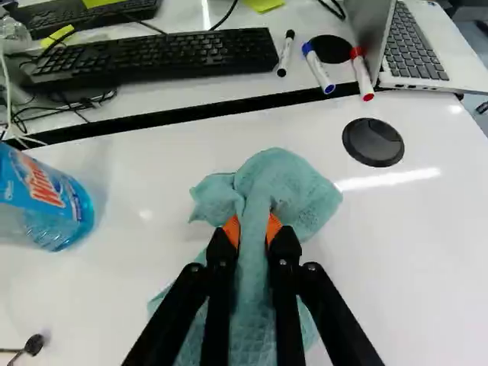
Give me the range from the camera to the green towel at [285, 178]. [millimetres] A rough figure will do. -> 178
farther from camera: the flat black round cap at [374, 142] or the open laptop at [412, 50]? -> open laptop
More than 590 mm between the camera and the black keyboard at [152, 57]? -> No.
